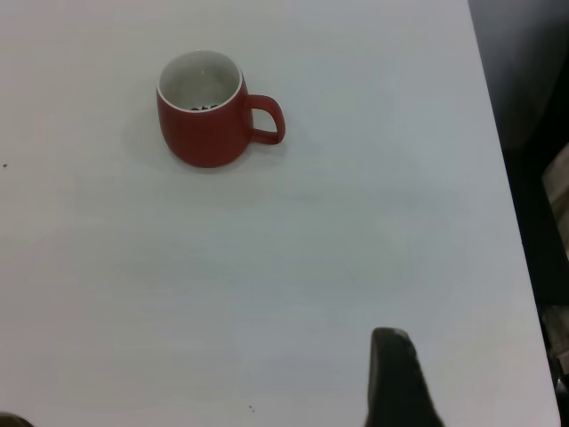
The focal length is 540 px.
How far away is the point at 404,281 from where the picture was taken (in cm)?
50.1

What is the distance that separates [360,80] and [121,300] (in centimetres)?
36.0

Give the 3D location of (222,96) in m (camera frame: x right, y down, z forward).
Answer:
(-0.059, -0.126, 0.560)

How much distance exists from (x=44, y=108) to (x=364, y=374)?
0.439 m

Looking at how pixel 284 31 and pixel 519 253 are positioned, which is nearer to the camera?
pixel 519 253

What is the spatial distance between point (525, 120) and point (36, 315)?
38.64 inches

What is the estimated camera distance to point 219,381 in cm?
45.4

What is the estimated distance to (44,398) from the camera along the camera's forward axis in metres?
0.446

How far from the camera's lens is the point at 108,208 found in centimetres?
53.8

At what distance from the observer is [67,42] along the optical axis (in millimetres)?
653

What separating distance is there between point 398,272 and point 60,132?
1.257 ft

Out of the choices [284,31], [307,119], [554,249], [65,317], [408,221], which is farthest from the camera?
[554,249]

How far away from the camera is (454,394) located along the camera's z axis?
1.479 ft

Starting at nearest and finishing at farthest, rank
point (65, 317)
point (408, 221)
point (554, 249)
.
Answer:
1. point (65, 317)
2. point (408, 221)
3. point (554, 249)

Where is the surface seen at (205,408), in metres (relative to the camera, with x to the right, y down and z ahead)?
(-0.060, 0.155, 0.443)

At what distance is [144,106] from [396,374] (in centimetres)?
55.3

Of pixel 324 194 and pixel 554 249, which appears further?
pixel 554 249

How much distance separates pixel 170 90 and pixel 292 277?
219mm

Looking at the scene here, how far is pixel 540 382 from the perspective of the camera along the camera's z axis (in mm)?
456

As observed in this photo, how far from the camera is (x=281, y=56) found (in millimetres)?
645

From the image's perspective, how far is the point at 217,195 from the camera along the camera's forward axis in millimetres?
547

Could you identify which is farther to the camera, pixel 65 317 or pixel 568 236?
pixel 568 236

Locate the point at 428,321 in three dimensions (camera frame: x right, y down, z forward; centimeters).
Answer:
(13.2, 9.2, 48.3)
